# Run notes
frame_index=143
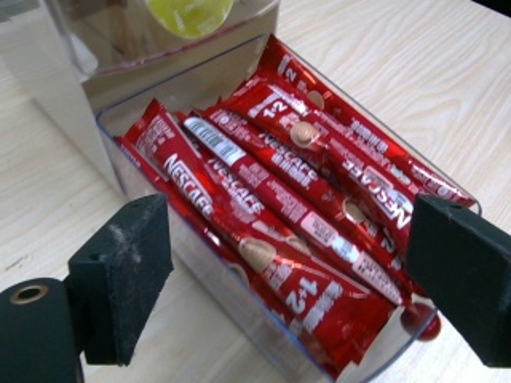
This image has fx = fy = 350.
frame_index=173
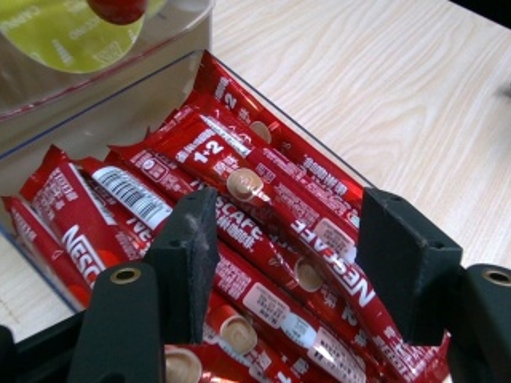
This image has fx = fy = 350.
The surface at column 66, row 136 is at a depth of 14.5 centimetres.
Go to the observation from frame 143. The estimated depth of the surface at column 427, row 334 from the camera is 16.3 centimetres.
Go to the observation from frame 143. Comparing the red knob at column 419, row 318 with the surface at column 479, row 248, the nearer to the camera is the surface at column 479, row 248.
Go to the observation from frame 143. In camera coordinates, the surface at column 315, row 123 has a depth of 18.8 centimetres.
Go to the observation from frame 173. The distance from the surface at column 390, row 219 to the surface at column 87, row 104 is 12.4 centimetres.
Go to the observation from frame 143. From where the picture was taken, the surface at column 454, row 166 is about 27.6 centimetres away.
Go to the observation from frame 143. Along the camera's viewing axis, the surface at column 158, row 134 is 17.1 centimetres out.
